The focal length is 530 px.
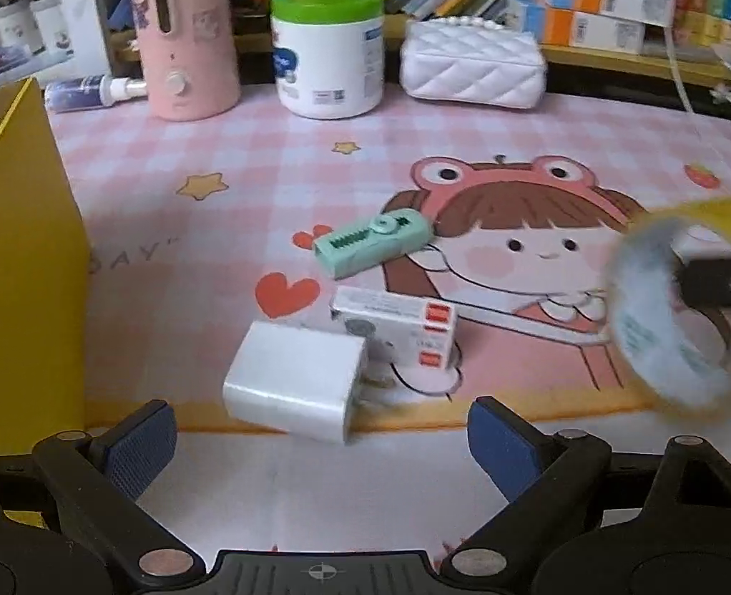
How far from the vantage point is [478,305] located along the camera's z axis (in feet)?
0.892

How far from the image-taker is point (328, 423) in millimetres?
200

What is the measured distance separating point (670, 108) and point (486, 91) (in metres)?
0.243

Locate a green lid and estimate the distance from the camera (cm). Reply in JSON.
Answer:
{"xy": [328, 5], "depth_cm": 35.1}

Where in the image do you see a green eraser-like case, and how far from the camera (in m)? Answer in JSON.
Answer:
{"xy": [370, 242], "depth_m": 0.283}

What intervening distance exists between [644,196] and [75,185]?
0.426 m

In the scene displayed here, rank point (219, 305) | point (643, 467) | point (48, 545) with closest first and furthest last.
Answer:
point (48, 545) < point (643, 467) < point (219, 305)

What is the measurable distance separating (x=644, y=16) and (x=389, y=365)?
0.473m

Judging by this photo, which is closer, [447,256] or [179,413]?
[179,413]

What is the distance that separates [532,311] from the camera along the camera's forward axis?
0.880ft

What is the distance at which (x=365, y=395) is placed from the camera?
0.759 ft

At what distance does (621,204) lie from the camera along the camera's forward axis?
343 mm

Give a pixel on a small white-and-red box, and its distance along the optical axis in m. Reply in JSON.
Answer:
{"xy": [395, 328], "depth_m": 0.227}

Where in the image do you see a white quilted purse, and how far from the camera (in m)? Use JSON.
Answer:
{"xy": [471, 63], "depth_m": 0.399}

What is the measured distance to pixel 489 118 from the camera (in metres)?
0.427

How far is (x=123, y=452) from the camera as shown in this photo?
0.332 ft

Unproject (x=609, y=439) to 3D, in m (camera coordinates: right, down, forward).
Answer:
(0.109, 0.063, 0.213)

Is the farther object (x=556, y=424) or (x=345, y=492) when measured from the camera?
(x=556, y=424)

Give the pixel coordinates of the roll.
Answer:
(674, 313)

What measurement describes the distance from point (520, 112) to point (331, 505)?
0.379 meters

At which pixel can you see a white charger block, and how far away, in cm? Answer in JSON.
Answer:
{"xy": [295, 389], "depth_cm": 20.2}

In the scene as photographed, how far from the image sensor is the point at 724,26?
52.6cm

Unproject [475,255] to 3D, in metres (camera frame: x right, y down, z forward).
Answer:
(0.063, -0.024, 0.299)
